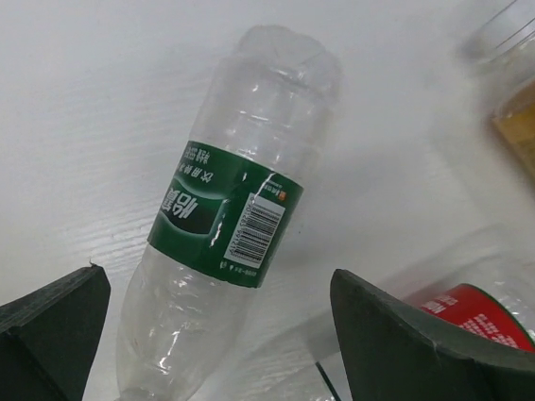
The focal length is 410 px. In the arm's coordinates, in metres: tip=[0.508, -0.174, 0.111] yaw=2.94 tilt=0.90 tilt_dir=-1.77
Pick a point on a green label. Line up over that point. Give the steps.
Green label: pixel (229, 203)
Spot straight below the gripper: (221, 269)
Error right in the picture ~ 0.004 m
Error up in the picture ~ 0.029 m
Picture right, in the arm's axes = (cos(yaw), sin(yaw)) = (cos(2.94), sin(2.94)) = (-0.980, 0.200)
Picture up, in the arm's axes = (-sin(yaw), cos(yaw)) = (-0.200, -0.980)
Move = error right * picture right + error up * picture up = 0.004 * (-0.980, 0.200) + 0.029 * (-0.200, -0.980) = (-0.010, -0.028) m
Target = tip + move = (0.508, -0.174) + (-0.010, -0.028) = (0.498, -0.202) m
Distance to move = sqrt((-0.010)**2 + (-0.028)**2) = 0.030 m
Already lined up (within 0.02 m)? 0.030 >= 0.02, so no
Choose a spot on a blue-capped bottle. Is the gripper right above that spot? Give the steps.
Blue-capped bottle: pixel (256, 141)
Spot straight below the gripper: (221, 269)
Error right in the picture ~ 0.016 m
Error up in the picture ~ 0.056 m
Picture right, in the arm's axes = (cos(yaw), sin(yaw)) = (cos(2.94), sin(2.94)) = (-0.980, 0.200)
Picture up, in the arm's axes = (-sin(yaw), cos(yaw)) = (-0.200, -0.980)
Move = error right * picture right + error up * picture up = 0.016 * (-0.980, 0.200) + 0.056 * (-0.200, -0.980) = (-0.027, -0.052) m
Target = tip + move = (0.508, -0.174) + (-0.027, -0.052) = (0.481, -0.226) m
Distance to move = sqrt((-0.027)**2 + (-0.052)**2) = 0.059 m
Lined up (within 0.02 m)? 0.059 >= 0.02, so no
